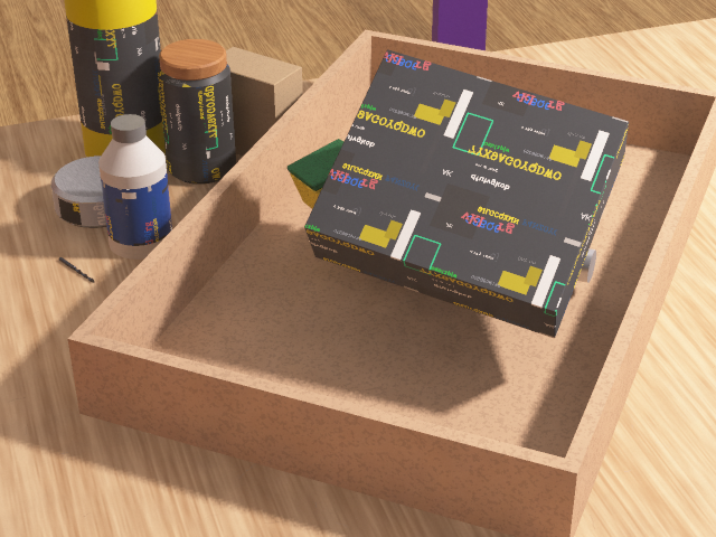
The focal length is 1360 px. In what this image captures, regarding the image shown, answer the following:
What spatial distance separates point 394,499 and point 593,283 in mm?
331

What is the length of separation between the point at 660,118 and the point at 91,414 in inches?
26.49

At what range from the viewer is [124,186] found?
48.10 inches

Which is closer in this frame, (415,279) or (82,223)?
(415,279)

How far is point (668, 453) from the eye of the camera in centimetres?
104.4

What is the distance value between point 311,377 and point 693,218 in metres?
0.422

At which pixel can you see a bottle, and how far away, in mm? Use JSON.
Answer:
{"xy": [134, 189], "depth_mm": 1224}

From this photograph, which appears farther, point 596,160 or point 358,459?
point 596,160

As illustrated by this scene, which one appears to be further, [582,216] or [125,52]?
[125,52]

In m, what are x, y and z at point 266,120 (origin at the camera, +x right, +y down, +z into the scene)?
(-0.092, -0.149, 1.377)

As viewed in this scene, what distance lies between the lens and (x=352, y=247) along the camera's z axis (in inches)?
42.90

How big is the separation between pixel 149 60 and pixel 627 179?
19.41 inches

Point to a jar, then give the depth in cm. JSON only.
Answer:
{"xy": [197, 111], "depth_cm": 132.3}

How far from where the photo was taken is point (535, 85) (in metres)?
1.442

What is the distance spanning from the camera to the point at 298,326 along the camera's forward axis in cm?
117.6

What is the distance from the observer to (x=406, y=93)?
113.0 centimetres

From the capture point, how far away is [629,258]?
4.126 feet

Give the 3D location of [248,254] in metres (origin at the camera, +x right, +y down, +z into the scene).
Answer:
(-0.101, -0.013, 1.267)

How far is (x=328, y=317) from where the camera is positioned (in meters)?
1.186

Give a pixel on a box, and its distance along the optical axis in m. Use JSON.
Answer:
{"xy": [469, 191], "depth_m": 1.087}
